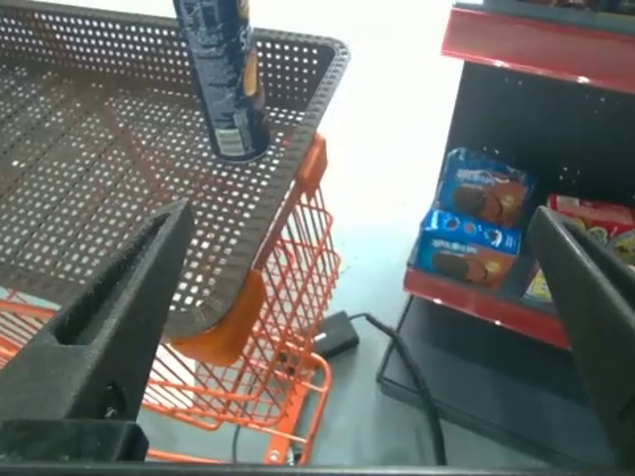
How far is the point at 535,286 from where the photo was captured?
2.084 feet

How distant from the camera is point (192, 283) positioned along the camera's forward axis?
0.363 metres

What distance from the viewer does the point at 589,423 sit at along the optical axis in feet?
3.156

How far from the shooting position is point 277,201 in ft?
1.038

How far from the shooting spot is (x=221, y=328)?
0.888ft

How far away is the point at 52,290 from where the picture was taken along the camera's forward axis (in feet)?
0.944

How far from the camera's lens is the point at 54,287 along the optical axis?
289mm
